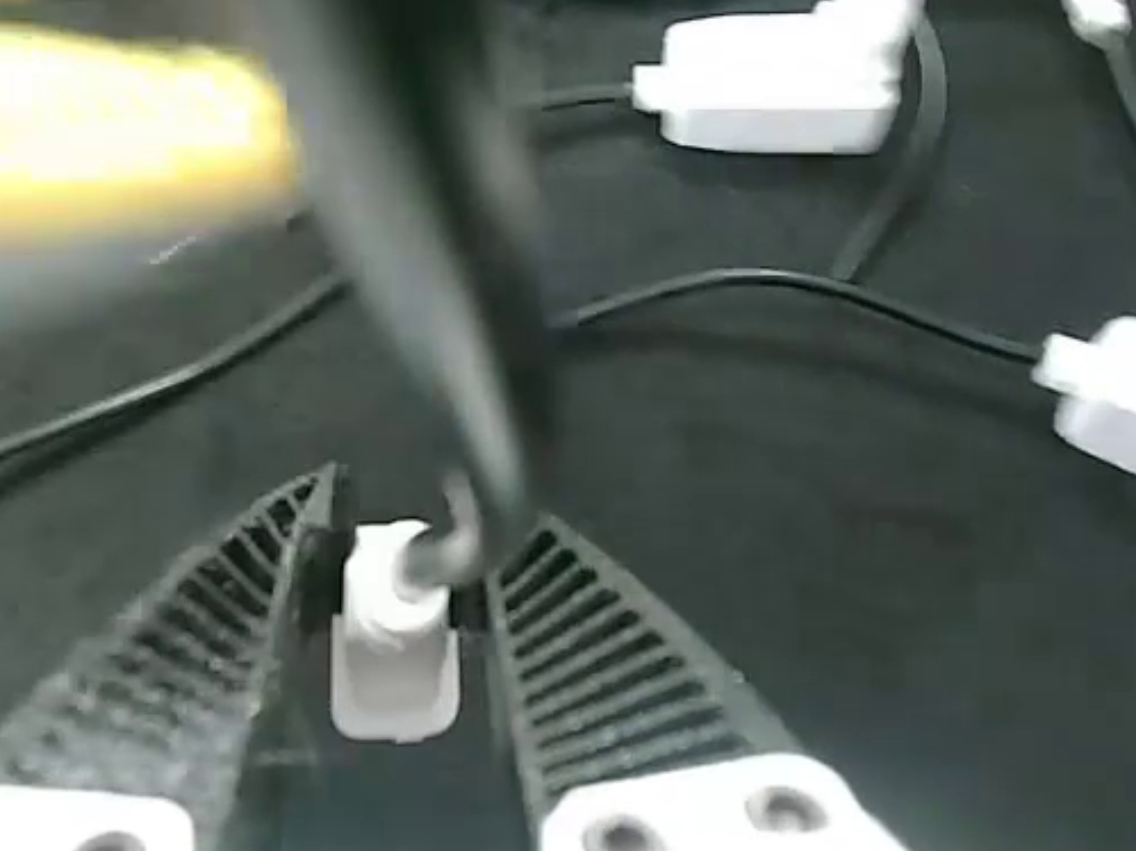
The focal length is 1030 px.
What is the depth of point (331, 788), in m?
0.187
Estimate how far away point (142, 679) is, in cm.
8.8
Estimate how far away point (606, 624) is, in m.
0.096
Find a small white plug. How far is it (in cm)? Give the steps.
Position in the image: (397, 642)
Edges: (331, 631), (458, 631)
Span in pixels = 458 - 331 = 127 px
True span ≈ 1.5 cm
Distance = focal length × true span / span in pixels = 1030 × 1.5 / 127 = 12.2 cm
